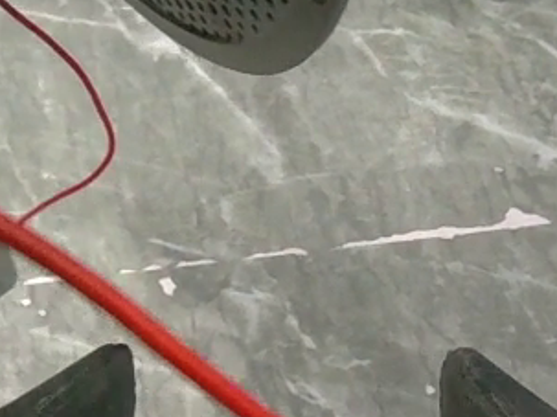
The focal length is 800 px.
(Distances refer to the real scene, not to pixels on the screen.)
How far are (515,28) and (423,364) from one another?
0.182m

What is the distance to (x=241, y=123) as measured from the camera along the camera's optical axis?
38.2 cm

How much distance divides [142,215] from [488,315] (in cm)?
16.1

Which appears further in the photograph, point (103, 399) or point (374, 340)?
point (374, 340)

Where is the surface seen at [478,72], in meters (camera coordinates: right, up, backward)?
(0.099, 0.067, -0.396)

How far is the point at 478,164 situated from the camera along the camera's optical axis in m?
0.377

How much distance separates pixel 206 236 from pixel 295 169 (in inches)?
2.04

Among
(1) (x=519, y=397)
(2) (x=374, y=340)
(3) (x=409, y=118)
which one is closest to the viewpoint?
(1) (x=519, y=397)

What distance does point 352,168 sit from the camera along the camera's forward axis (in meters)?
0.374

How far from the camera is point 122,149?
1.230 feet

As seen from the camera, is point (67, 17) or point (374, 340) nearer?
point (374, 340)

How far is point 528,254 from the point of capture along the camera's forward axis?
360mm

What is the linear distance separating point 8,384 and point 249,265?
113 mm

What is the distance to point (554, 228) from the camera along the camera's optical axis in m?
0.365

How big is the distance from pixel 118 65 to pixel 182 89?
0.033 m

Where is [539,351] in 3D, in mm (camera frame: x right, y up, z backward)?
(115, -63, -343)

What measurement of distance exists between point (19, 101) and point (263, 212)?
127 mm

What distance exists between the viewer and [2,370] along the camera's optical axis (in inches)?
13.18

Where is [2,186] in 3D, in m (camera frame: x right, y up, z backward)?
(-0.124, 0.009, -0.366)

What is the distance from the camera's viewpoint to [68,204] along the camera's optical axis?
0.364 metres

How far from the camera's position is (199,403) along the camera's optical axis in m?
0.331

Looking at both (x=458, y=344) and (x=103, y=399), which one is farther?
(x=458, y=344)

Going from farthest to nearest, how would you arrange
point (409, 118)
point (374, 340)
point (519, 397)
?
point (409, 118) > point (374, 340) > point (519, 397)
